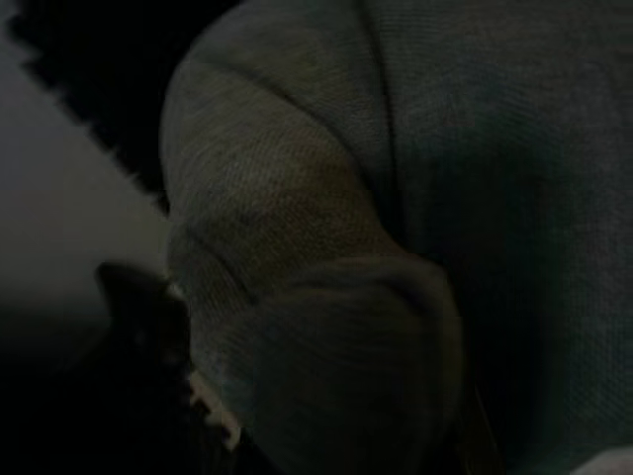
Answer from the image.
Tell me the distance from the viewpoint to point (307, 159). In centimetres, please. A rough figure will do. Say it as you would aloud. Eight centimetres.
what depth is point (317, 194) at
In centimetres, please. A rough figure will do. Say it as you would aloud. Seven centimetres.
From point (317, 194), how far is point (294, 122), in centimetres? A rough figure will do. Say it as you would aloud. Two centimetres.
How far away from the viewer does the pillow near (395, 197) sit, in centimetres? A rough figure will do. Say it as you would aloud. Eight centimetres.
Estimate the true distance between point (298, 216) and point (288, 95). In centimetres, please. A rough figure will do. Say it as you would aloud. Three centimetres.
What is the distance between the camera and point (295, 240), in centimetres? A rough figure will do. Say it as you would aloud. Seven centimetres.
